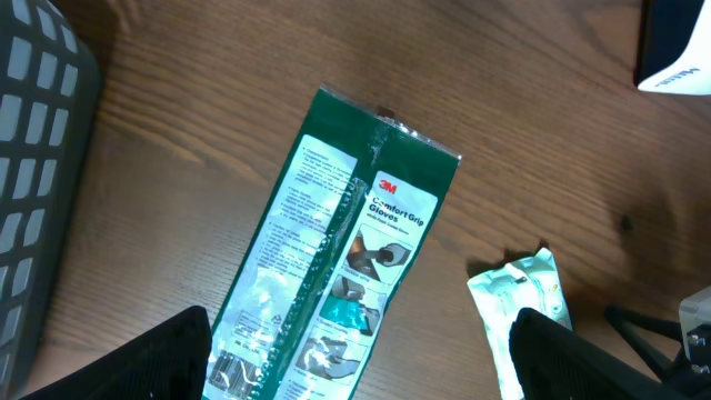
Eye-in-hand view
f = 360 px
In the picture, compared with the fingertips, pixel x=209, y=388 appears lower.
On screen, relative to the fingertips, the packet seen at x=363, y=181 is higher.
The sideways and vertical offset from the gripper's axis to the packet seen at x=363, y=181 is 0.005 metres right and 0.048 metres down.
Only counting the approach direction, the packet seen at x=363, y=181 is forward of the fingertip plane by 0.211 metres.
